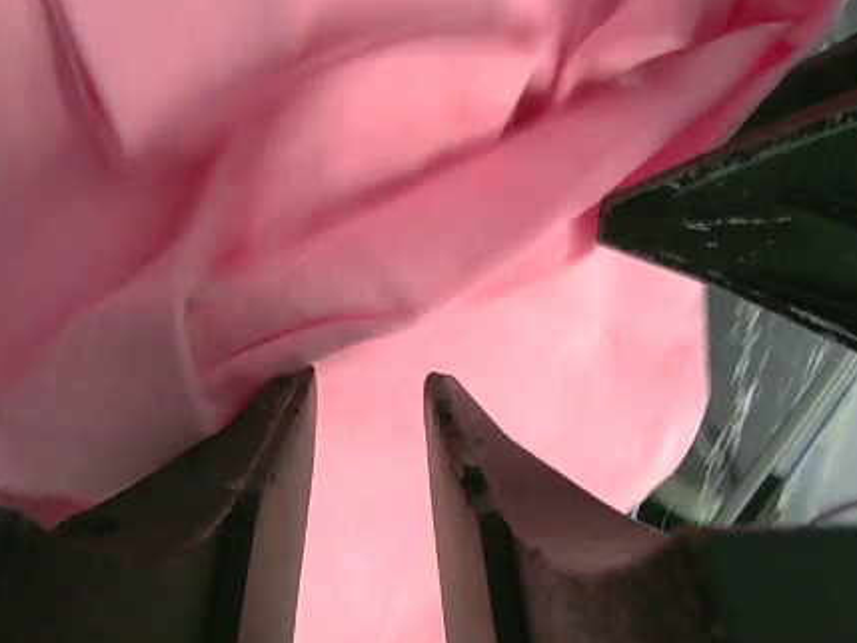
### Looking down the gripper's axis, how far ahead of the tips is the pink cloth at [160, 82]?
1.9 cm.

### Side offset from my fingertips to the pink cloth at [160, 82]?
Left 3.1 cm.

